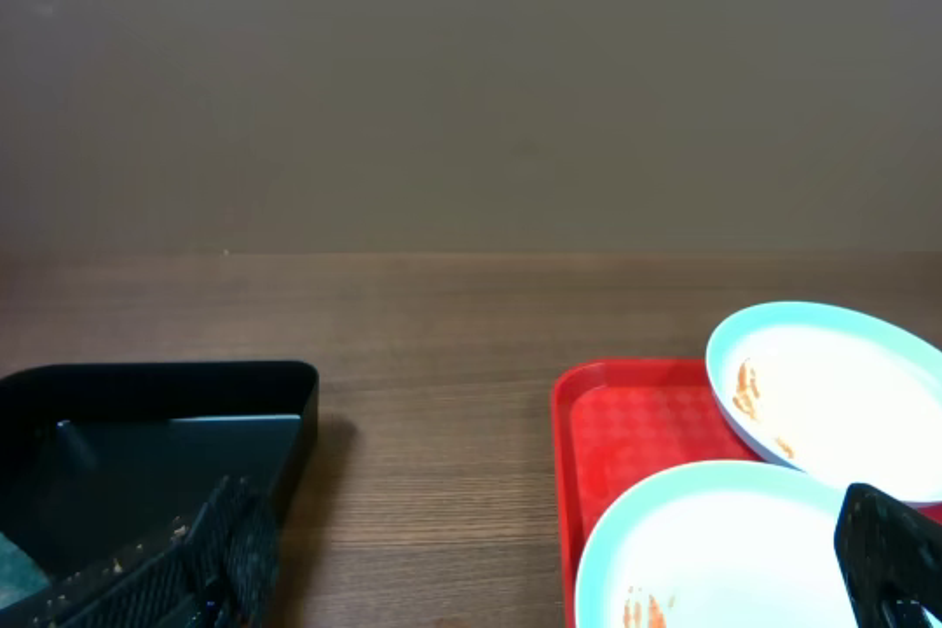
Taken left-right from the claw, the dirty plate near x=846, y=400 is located 20.8 cm to the right.
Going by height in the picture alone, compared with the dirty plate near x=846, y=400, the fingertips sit lower.
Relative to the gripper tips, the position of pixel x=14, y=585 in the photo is lower.
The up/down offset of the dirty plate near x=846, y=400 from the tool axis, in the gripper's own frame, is 16.0 cm down.
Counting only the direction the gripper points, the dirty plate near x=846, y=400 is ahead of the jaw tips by 26.6 cm.
